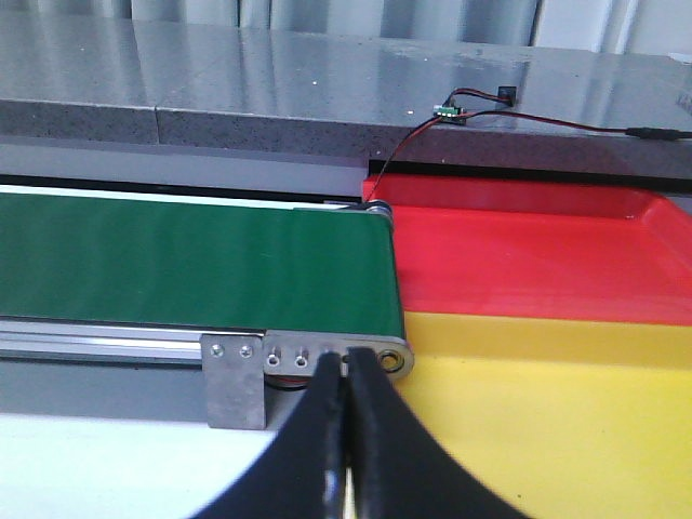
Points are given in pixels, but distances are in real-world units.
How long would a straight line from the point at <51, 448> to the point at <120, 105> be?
35.8 centimeters
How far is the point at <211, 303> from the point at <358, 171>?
30.9 centimeters
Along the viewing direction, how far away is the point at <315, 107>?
57.8 centimeters
